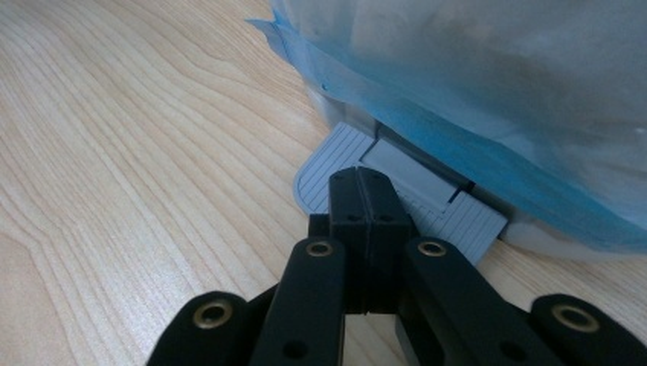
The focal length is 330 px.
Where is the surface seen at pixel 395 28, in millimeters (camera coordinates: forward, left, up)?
(66, -15, 31)

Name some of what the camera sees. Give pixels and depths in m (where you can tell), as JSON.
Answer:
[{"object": "pale translucent bag", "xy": [490, 84], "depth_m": 0.063}, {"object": "grey pedal", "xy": [400, 186]}]

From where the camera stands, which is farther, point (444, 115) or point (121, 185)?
point (121, 185)

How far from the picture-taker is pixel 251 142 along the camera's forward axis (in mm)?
150

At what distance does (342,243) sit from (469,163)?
0.042 meters

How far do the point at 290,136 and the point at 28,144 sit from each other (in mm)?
133

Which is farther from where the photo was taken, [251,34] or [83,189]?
[251,34]

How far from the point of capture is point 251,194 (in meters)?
0.136

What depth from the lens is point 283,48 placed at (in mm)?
109

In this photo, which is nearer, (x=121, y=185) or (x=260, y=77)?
(x=121, y=185)

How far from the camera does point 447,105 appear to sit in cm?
7.6

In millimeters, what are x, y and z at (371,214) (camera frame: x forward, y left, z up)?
(78, -11, -7)

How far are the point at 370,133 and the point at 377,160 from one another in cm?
1.2

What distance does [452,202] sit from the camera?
0.364 feet

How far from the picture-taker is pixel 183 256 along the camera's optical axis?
12.5 cm

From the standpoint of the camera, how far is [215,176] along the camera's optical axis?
0.467ft

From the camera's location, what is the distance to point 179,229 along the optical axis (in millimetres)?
131

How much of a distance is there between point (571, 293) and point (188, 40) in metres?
0.219
